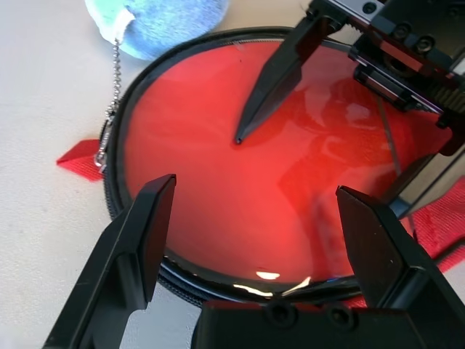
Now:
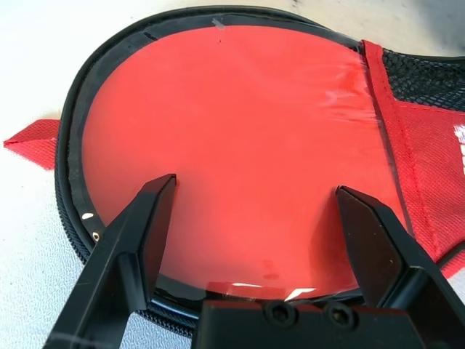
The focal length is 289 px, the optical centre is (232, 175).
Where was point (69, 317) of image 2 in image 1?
on the gripper
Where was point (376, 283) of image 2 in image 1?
on the gripper
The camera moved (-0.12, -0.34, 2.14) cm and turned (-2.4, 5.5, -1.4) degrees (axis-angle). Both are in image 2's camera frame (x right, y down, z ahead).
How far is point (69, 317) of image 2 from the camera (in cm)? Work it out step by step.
Match in image 1: it moves with the camera, so can't triangulate
Depth by eye ≈ 6.0 cm
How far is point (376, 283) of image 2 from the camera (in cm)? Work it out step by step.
Match in image 1: it moves with the camera, so can't triangulate
Depth by eye ≈ 9.3 cm
